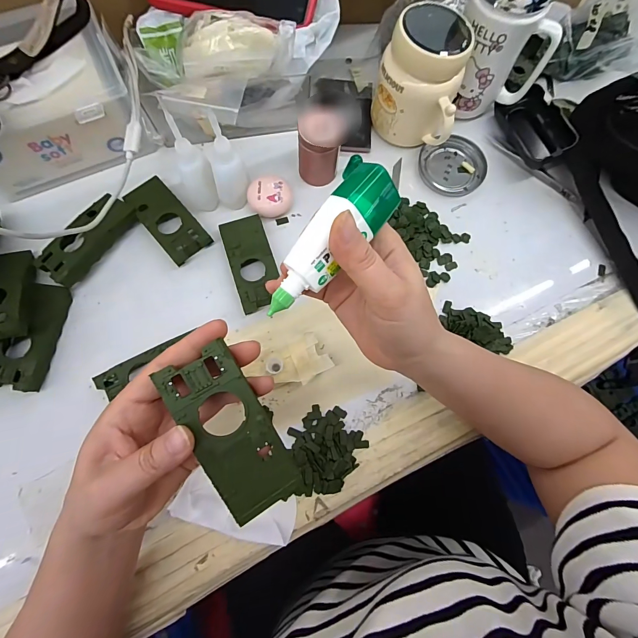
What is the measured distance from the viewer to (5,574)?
291 mm

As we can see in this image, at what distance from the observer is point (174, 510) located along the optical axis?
299 millimetres

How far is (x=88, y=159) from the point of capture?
1.204ft

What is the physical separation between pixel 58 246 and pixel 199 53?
233 millimetres

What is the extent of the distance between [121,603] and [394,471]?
0.790 ft

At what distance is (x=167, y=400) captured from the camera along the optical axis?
0.629 ft

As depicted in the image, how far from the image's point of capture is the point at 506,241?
1.255 ft

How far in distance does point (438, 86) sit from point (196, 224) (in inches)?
11.17

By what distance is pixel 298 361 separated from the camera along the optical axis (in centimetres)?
30.8

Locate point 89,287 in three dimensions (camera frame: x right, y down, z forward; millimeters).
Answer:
(-240, -33, 350)

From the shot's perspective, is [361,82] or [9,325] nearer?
[9,325]

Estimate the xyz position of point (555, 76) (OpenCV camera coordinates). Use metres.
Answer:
(0.303, -0.311, 0.429)

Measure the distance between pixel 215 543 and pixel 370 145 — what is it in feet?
1.47

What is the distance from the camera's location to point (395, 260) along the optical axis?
210 millimetres

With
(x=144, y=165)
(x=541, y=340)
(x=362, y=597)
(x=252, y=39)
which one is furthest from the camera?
(x=144, y=165)

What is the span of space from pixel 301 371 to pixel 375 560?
22.8cm

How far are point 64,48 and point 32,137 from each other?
0.09 m

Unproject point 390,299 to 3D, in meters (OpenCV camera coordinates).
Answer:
(0.040, -0.011, 0.186)

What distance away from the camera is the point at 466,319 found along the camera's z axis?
34.4cm

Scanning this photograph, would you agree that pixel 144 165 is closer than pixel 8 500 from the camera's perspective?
No

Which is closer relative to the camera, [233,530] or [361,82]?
[233,530]

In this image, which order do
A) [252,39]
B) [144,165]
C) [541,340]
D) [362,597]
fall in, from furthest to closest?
[144,165] > [541,340] > [252,39] > [362,597]

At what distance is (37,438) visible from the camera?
1.046 feet
